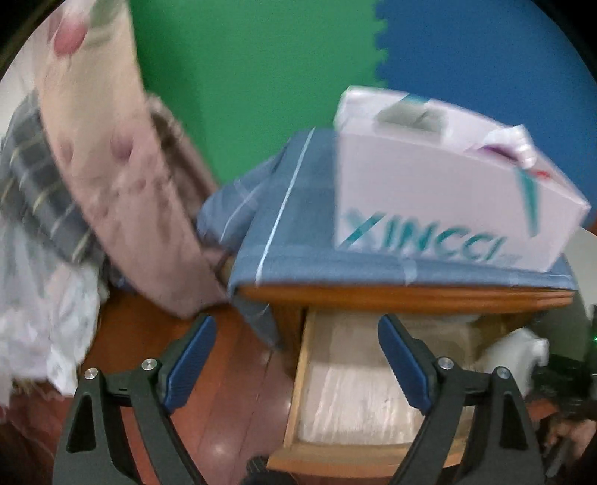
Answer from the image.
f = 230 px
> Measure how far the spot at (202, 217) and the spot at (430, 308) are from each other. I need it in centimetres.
About 50.4cm
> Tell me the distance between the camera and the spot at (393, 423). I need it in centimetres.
About 26.6cm
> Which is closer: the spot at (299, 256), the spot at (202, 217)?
The spot at (299, 256)
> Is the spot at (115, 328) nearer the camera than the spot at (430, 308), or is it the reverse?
The spot at (430, 308)
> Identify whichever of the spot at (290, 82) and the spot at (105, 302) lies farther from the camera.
The spot at (105, 302)
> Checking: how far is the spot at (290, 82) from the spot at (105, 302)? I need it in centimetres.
About 109.8cm
